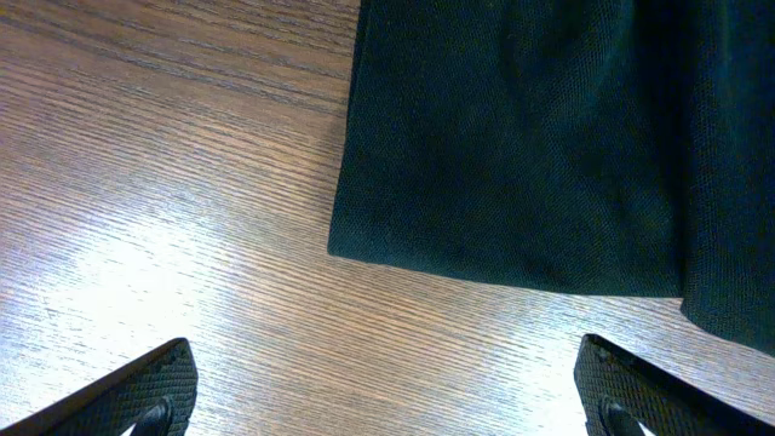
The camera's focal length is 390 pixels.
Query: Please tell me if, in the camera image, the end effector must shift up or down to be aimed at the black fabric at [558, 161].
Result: Up
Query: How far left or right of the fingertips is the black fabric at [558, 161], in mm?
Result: 56 millimeters right
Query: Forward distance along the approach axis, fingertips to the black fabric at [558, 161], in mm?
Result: 52 millimeters
